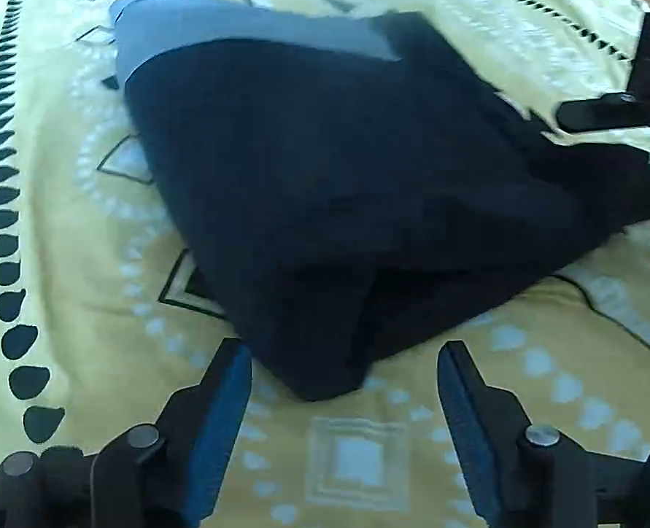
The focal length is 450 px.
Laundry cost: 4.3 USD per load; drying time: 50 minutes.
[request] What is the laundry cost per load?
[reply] The laundry cost is 4.3 USD per load.
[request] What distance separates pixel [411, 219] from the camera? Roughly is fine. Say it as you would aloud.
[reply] Seven inches
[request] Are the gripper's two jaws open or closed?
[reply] Open
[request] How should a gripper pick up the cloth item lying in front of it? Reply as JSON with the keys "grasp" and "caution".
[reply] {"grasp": "pinch a loose edge or corner of the fabric and lift slowly", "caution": "avoid catching the sheet underneath"}
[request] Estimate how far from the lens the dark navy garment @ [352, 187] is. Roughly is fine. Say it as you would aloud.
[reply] Eight inches
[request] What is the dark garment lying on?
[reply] A yellow patterned cloth
